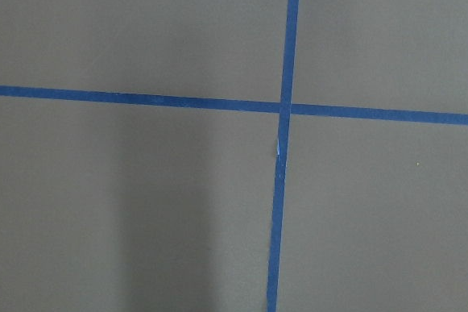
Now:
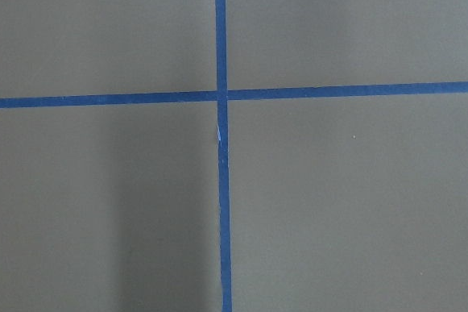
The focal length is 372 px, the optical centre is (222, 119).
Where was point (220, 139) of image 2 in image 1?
[279, 153]
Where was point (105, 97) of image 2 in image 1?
[162, 99]
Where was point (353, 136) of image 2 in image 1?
[416, 163]
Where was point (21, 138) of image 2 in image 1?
[69, 132]
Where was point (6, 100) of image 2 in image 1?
[55, 91]
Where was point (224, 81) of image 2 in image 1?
[288, 94]
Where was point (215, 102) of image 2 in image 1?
[277, 115]
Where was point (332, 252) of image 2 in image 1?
[382, 277]
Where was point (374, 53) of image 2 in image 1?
[448, 80]
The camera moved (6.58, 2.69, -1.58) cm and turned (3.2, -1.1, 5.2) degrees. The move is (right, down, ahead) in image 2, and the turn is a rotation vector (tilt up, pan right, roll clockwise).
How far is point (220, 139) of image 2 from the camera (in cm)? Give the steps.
In image 1: (279, 153)
Lens distortion: small
Corrected for the turn = (279, 153) rotated by (-3.2, 1.1, -5.2) degrees = (291, 168)
Shift in x = 291 − 220 = 71 px
Pixels from centre = 291 − 222 = 69 px
Depth = (focal length × move right − pixels from centre × move ahead) ÷ shift = (372 × 6.58 − 69 × (-1.58)) ÷ 71 = (2447.76 − (-109.02)) ÷ 71 = 2556.78 ÷ 71 = 36.0 cm
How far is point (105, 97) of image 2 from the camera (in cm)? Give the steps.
In image 1: (162, 99)
Lens distortion: small
Corrected for the turn = (162, 99) rotated by (-3.2, 1.1, -5.2) degrees = (169, 125)
Shift in x = 169 − 105 = 64 px
Pixels from centre = 169 − 222 = -53 px
Depth = (focal length × move right − pixels from centre × move ahead) ÷ shift = (372 × 6.58 − (-53) × (-1.58)) ÷ 64 = (2447.76 − 83.74) ÷ 64 = 2364.02 ÷ 64 = 36.9 cm
